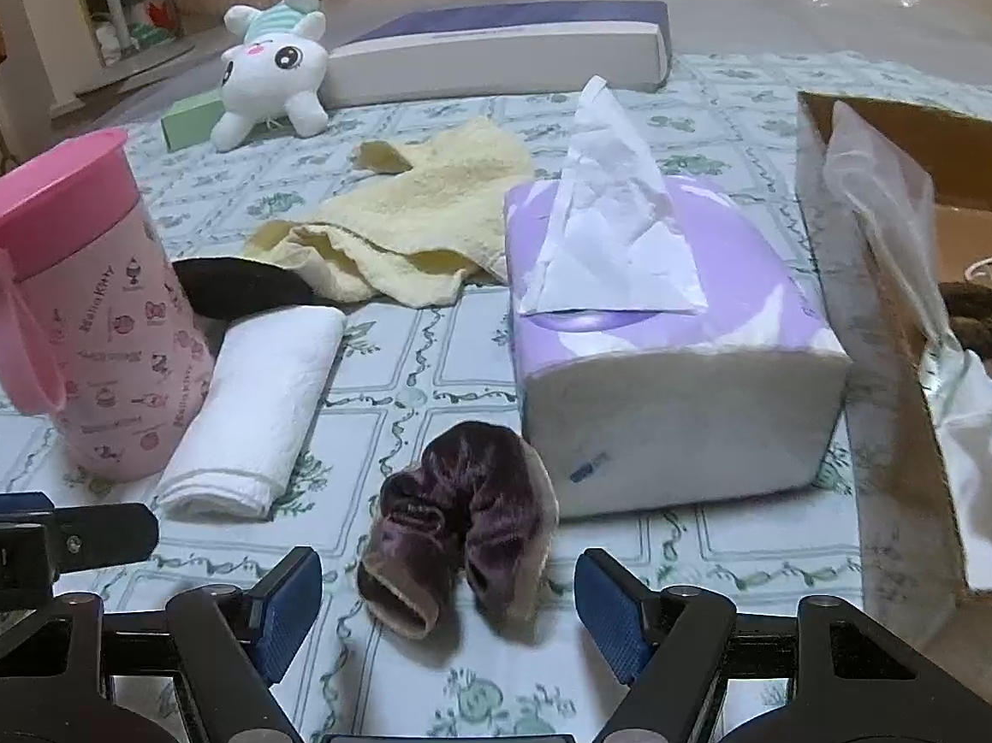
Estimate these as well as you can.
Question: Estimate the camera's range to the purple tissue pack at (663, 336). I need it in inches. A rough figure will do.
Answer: approximately 6 in

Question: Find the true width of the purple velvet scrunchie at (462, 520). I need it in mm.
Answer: approximately 51 mm

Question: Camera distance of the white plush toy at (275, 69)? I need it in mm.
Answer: approximately 550 mm

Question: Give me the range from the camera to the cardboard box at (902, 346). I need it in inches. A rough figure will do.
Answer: approximately 6 in

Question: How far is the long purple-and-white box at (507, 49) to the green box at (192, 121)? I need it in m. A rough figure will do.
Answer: approximately 0.36 m

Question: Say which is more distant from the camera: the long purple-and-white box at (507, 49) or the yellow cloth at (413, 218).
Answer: the long purple-and-white box

